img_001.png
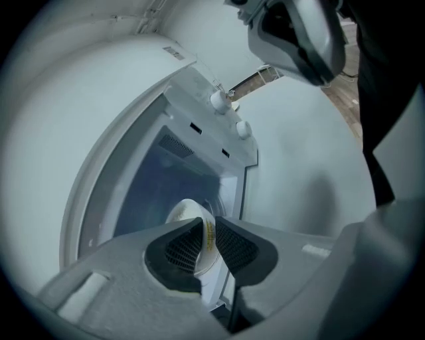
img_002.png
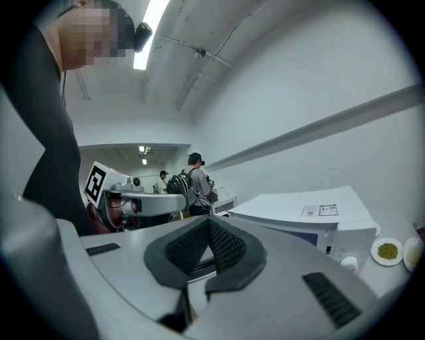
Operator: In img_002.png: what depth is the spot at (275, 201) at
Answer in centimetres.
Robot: 36.3 cm
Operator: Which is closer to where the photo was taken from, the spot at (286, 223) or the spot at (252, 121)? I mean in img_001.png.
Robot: the spot at (286, 223)
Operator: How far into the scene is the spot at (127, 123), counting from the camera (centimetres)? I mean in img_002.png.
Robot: 178.5 cm
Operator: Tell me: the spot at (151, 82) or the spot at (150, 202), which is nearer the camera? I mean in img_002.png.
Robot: the spot at (150, 202)
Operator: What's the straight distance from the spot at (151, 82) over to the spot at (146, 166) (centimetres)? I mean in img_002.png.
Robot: 451.7 cm
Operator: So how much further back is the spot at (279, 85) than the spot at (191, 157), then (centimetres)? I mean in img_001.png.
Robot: 12.7 cm
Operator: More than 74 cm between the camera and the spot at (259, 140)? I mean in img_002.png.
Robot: yes
